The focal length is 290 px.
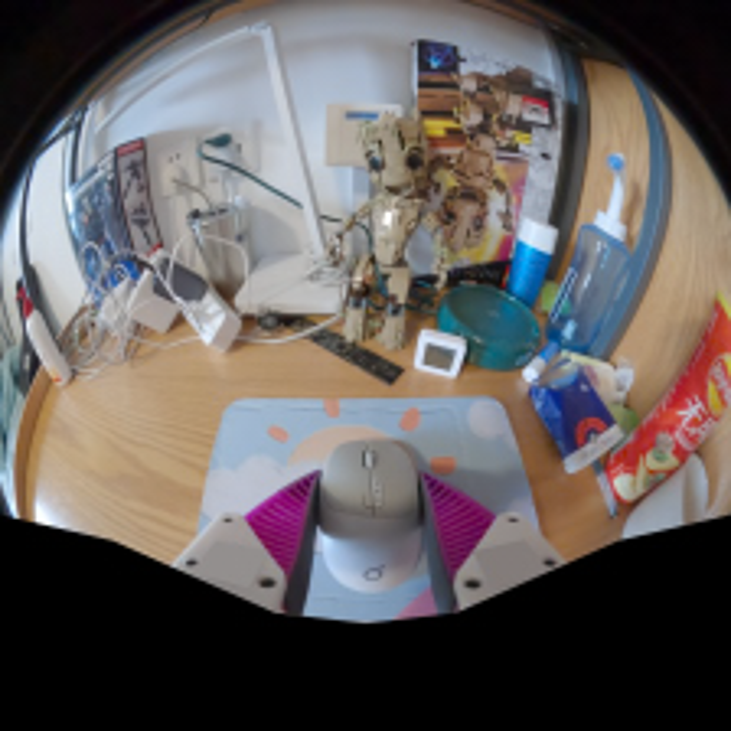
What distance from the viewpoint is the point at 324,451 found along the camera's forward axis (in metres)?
0.217

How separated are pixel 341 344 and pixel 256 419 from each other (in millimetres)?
119

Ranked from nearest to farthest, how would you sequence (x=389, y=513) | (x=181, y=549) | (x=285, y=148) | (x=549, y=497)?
1. (x=389, y=513)
2. (x=181, y=549)
3. (x=549, y=497)
4. (x=285, y=148)

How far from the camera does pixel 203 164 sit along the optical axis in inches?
11.14

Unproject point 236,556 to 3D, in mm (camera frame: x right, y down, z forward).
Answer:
(-43, 63, 71)

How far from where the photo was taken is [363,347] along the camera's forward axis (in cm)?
30.1

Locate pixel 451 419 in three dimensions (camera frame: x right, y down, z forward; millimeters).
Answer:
(75, 48, 239)

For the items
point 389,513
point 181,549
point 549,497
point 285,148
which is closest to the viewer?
point 389,513

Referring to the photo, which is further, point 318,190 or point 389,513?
point 318,190

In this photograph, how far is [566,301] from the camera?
27.4 centimetres

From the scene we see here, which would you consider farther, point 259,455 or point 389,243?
point 389,243

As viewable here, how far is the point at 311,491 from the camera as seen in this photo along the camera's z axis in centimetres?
13.0

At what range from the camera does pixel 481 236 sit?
0.317 m

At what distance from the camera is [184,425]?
0.229 meters

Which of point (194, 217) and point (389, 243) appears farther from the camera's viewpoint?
point (194, 217)

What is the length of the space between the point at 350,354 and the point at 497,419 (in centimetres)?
15.8

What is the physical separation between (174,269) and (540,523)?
0.432 m

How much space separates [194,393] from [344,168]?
0.326 m

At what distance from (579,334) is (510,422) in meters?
0.163

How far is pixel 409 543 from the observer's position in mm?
134

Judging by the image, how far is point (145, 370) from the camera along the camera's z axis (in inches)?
10.90

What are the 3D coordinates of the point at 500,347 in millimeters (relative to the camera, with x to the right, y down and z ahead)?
(132, -17, 258)

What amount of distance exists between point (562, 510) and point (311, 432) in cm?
22.9
